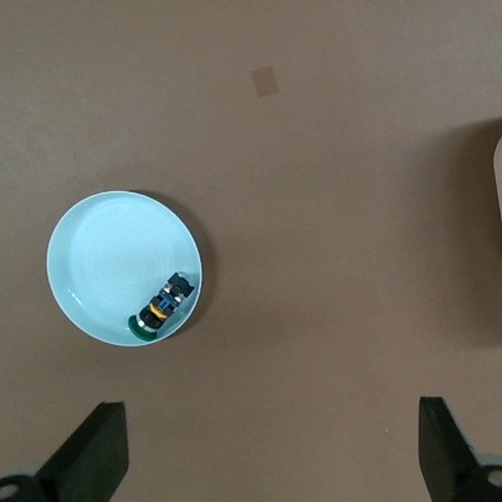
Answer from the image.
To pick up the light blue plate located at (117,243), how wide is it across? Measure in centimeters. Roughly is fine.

19 cm, roughly.

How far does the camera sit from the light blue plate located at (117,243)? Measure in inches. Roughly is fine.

That's 23 in.

